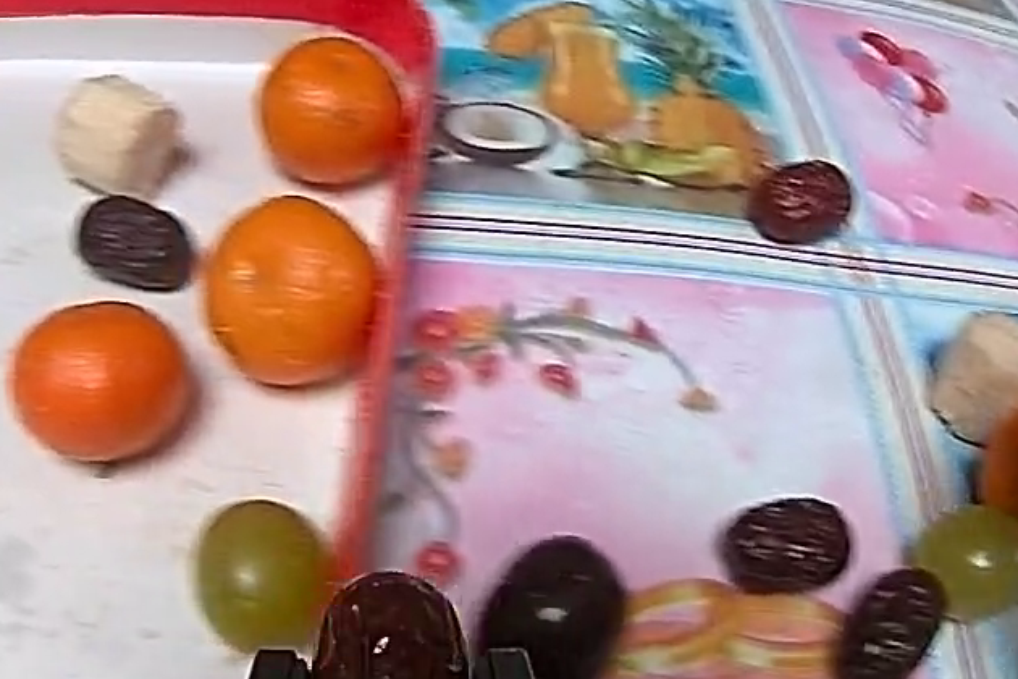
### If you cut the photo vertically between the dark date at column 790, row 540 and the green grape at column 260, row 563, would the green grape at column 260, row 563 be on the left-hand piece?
Yes.

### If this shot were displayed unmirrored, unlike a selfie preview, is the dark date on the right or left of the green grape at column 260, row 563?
Right.

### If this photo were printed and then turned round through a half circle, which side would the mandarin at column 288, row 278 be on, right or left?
Right.

